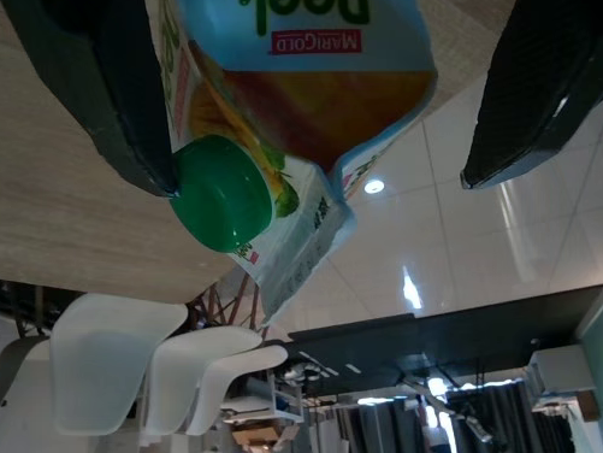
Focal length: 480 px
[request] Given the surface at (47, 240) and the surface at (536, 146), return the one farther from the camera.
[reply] The surface at (47, 240).
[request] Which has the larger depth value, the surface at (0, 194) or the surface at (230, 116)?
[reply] The surface at (0, 194).
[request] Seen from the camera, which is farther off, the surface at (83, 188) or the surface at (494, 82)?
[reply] The surface at (83, 188).
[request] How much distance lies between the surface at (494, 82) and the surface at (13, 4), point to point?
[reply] Approx. 85mm.
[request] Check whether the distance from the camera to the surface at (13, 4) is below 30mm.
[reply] No.
